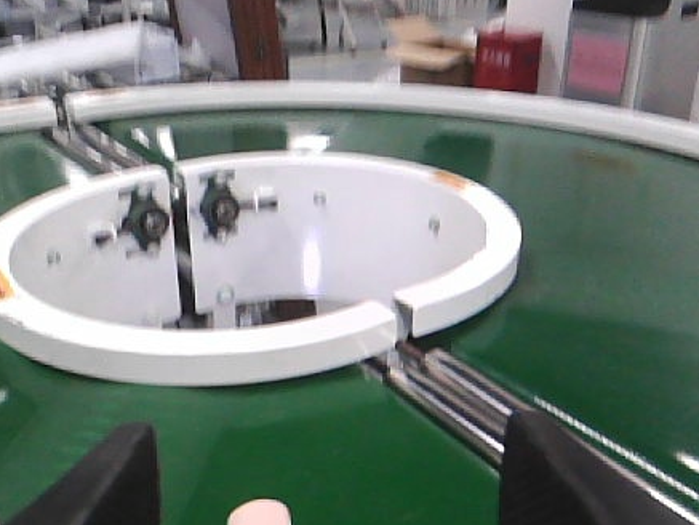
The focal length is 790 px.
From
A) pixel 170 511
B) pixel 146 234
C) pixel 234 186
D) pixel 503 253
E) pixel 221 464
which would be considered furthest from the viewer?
pixel 234 186

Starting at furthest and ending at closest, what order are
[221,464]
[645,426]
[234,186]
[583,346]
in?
[234,186]
[583,346]
[645,426]
[221,464]

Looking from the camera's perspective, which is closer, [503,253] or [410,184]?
[503,253]

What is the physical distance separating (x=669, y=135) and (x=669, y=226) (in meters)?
0.403

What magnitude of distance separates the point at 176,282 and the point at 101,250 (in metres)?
0.150

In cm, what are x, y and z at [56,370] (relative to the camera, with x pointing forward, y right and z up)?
(71.5, -26.7, -9.9)

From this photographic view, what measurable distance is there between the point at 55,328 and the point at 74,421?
10.4 cm

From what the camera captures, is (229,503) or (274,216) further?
(274,216)

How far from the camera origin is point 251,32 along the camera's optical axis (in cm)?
209.0

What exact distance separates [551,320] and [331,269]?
1.518ft

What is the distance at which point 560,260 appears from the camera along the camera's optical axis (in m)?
0.973

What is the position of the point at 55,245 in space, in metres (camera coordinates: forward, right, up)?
(0.999, -0.374, 0.021)

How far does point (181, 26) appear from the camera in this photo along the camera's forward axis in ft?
7.815

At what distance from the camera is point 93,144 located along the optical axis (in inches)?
55.71

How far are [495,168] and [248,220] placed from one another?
1.367 ft

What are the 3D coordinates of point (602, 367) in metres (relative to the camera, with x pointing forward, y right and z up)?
(0.743, 0.234, -0.098)

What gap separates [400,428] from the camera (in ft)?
2.125

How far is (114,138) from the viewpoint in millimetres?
1472

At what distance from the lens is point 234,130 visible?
60.58 inches

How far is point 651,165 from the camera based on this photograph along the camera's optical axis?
132.4cm

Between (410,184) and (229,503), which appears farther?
(410,184)

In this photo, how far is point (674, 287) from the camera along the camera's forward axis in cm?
90.3

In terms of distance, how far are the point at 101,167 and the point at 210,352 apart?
727 mm
